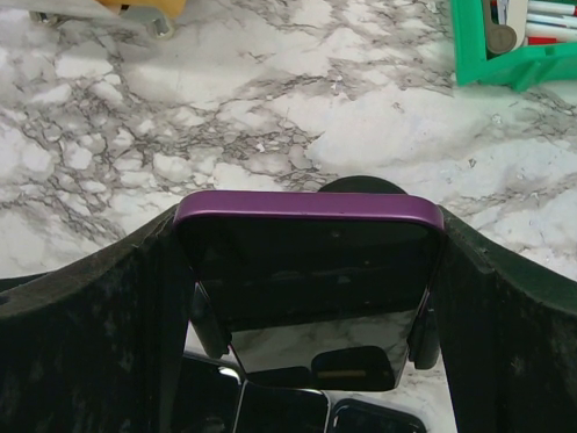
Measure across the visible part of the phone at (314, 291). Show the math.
Actual size: about 6.9 cm
Edges: (204, 290), (425, 292)
Size in the image = sqrt((425 - 204)^2 + (292 - 290)^2) = 221 px
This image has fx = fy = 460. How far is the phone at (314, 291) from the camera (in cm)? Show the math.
Depth = focal length * actual size / size in the image = 460 * 6.9 / 221 = 14.4 cm
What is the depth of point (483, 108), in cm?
40.0
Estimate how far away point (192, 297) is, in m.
0.138
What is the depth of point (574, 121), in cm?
39.0
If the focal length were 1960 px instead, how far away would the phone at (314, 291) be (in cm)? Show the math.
Depth = focal length * actual size / size in the image = 1960 * 6.9 / 221 = 61.2 cm
